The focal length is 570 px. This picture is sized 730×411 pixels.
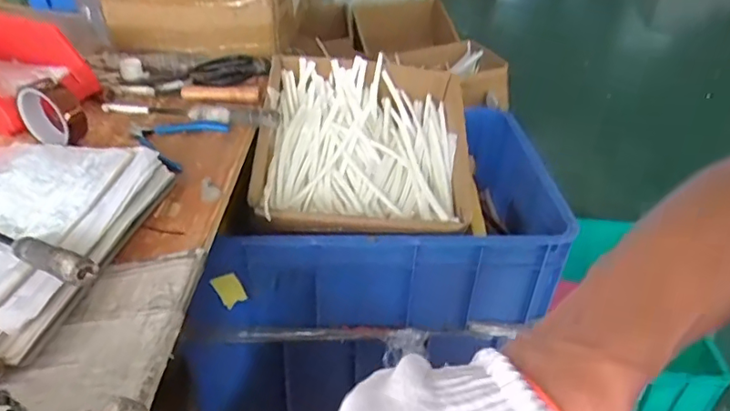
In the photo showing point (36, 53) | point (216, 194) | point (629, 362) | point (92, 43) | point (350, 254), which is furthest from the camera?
point (92, 43)

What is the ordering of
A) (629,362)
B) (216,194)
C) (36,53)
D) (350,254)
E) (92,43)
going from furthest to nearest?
(92,43)
(36,53)
(350,254)
(216,194)
(629,362)

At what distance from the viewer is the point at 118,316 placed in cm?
52.4

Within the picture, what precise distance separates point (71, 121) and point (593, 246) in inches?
50.55

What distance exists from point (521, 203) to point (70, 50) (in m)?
0.77

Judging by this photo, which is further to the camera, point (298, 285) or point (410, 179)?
point (410, 179)

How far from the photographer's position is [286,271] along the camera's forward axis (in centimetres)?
79.4

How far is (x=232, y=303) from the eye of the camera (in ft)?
2.70

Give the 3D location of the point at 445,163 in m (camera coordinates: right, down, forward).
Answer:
(0.130, -0.068, 0.914)

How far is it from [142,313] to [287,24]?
2.263ft

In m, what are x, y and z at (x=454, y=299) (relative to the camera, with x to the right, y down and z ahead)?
(0.134, 0.140, 0.844)

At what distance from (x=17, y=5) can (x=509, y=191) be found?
3.650 ft

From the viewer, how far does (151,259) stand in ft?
1.94

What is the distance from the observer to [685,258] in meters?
0.31

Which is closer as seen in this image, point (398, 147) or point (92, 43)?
point (398, 147)

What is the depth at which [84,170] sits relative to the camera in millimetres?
674

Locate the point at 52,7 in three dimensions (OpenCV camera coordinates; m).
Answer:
(-0.649, -0.411, 1.176)

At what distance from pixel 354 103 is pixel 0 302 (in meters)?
0.61

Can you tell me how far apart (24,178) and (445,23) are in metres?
1.86

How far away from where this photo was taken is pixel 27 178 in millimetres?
653

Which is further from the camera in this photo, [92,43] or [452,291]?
[92,43]

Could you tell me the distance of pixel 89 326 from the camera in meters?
0.51

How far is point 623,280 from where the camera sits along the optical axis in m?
0.30
